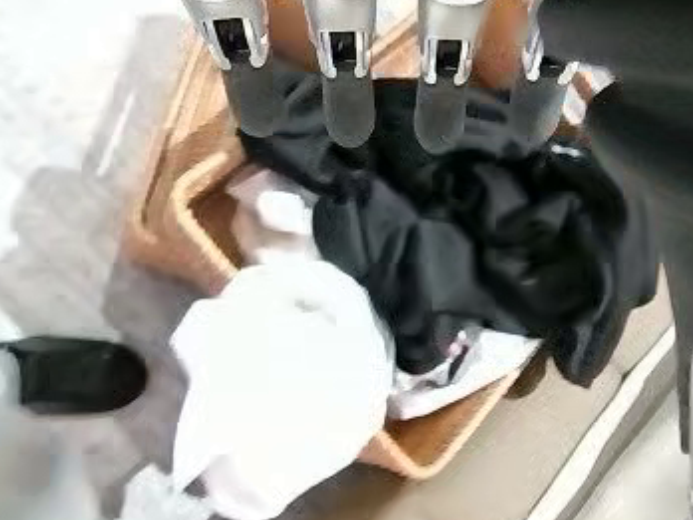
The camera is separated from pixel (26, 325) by 57.2 cm.
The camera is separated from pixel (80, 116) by 61.3 cm.
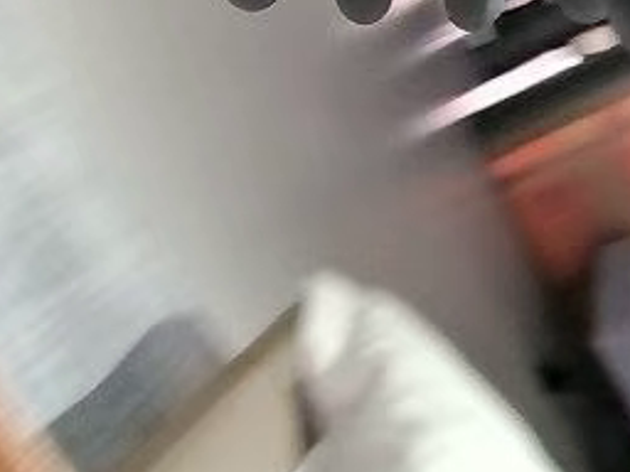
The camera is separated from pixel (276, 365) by 72.0 cm.
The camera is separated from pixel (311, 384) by 71.3 cm.
